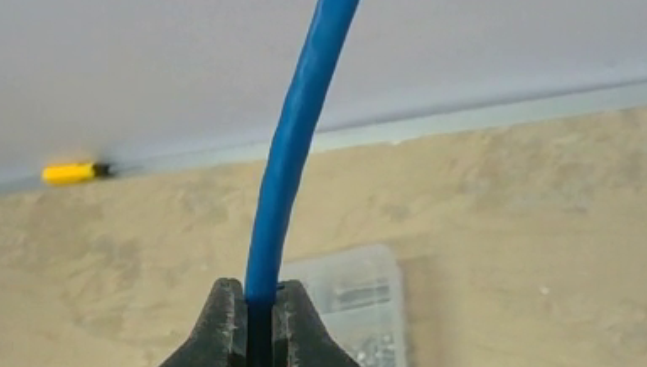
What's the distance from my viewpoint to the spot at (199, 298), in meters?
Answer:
Estimated at 0.643 m.
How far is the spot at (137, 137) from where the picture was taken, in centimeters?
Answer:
74.2 cm or so.
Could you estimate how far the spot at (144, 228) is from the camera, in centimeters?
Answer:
Approximately 71.5 cm.
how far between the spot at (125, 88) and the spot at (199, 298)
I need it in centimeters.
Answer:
~20.6 cm
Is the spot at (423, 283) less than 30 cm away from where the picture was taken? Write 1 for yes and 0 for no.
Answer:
0
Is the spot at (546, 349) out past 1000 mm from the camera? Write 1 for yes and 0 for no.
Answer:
0
